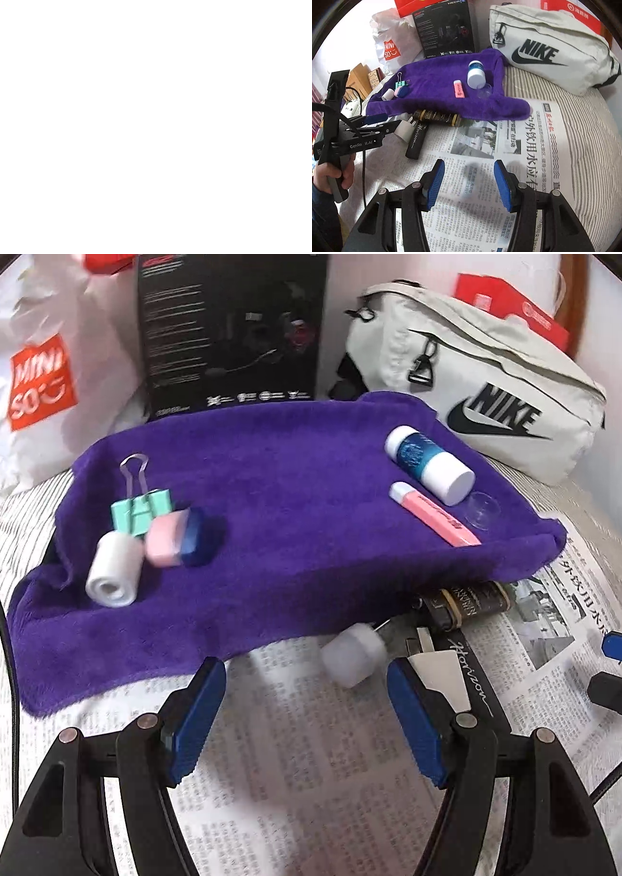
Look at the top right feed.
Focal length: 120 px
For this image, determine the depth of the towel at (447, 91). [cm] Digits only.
24.0
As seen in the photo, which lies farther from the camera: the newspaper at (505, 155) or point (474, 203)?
newspaper at (505, 155)
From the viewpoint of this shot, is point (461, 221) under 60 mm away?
nope
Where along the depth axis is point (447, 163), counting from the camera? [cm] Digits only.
15.4
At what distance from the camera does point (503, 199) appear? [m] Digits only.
0.078
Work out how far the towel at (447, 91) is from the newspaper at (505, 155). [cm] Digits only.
17.5
